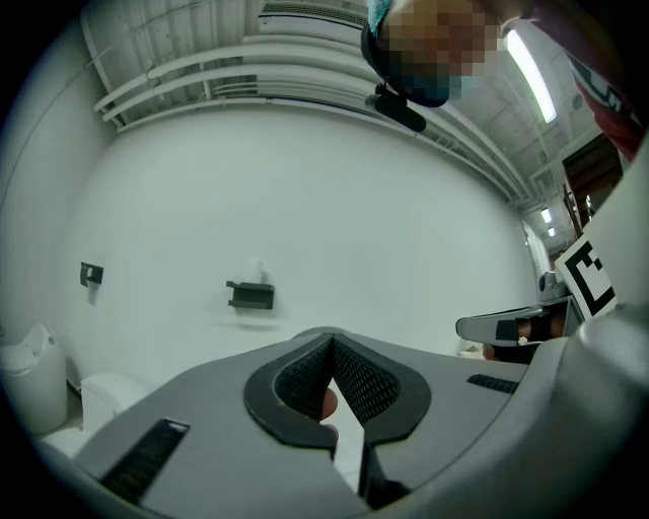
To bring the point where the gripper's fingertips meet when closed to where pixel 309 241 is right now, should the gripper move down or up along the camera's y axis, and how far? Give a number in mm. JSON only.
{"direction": "up", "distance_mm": 123}

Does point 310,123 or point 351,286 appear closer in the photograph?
point 351,286

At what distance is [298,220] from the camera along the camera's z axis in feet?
2.262

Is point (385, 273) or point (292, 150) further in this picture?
point (292, 150)

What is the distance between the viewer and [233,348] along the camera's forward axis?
1.618 feet

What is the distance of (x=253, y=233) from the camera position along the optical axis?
2.058ft

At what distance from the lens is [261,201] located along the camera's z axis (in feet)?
2.216

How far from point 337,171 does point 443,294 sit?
96.0 cm

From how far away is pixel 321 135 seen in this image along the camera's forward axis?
897 millimetres

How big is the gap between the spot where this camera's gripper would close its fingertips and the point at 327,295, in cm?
52.7

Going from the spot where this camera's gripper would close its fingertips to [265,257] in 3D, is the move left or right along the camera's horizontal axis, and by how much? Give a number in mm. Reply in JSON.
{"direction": "left", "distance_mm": 264}

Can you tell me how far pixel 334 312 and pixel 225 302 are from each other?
0.443m

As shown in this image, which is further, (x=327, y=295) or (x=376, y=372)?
(x=327, y=295)

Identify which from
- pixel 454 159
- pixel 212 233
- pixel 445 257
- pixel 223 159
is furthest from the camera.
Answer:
pixel 454 159

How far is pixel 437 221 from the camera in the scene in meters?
0.910

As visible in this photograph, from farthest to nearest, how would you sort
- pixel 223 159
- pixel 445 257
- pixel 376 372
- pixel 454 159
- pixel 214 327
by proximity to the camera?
pixel 454 159, pixel 445 257, pixel 223 159, pixel 214 327, pixel 376 372

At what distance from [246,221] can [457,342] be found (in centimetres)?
137.2

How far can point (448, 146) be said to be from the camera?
1.164m

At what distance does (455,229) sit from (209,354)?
1.635 meters

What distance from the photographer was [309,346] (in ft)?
0.288

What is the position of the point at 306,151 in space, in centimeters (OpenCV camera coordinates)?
(-12.1, -64.9, 82.3)

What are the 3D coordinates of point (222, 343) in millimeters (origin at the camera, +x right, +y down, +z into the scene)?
(-408, 338, 487)

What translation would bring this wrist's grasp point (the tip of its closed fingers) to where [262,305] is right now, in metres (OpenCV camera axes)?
(-0.233, 0.116, 0.389)

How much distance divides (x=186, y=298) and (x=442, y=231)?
1478 mm

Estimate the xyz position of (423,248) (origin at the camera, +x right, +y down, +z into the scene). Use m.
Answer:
(0.568, -0.050, 0.811)

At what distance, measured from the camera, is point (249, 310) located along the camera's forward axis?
0.546 m

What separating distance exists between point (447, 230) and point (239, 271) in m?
1.285
